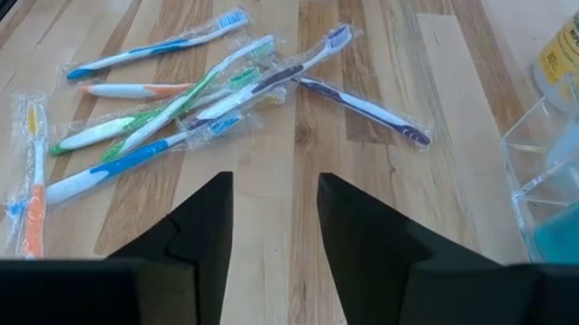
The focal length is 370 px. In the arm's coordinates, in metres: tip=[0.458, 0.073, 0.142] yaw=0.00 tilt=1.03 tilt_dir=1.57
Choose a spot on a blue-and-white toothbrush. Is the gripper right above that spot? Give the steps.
Blue-and-white toothbrush: at (235, 18)
Where the gripper would land: (256, 304)
Gap right in the picture: about -0.015 m
Gap up in the picture: about 0.267 m
Picture right, in the arm's axes = (cos(yaw), sin(yaw)) = (cos(0.00), sin(0.00)) = (1.000, 0.000)
Picture up, in the arm's axes = (-sin(yaw), cos(yaw)) = (0.000, 1.000)
Move = gap right * picture right + gap up * picture up = -0.015 * (1.000, 0.000) + 0.267 * (0.000, 1.000) = (-0.015, 0.267) m
Target = tip + move = (0.458, 0.073) + (-0.015, 0.267) = (0.443, 0.340) m
Distance to move = sqrt((-0.015)^2 + 0.267^2) = 0.267 m
Lined up (within 0.02 m)? 0.267 >= 0.02, so no
